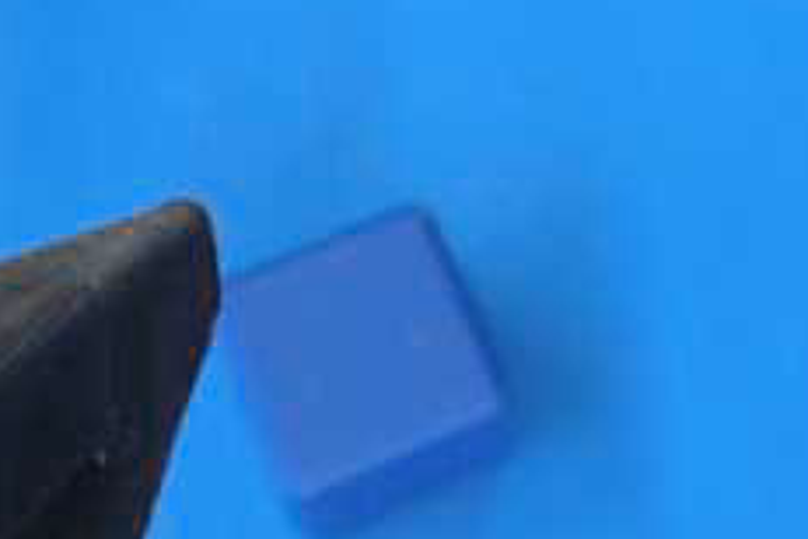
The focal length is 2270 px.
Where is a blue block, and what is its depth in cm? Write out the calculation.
Position in the image: (369, 376)
Edge pixels: (317, 247), (414, 491)
Span in the image = sqrt((414 - 317)**2 + (491 - 247)**2) = 263 px
Actual span ~ 4.5 cm
Depth = focal length * actual span / span in the image = 2270 * 4.5 / 263 = 38.8 cm
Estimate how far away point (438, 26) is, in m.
0.432
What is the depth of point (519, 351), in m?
0.413
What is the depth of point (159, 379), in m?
0.146
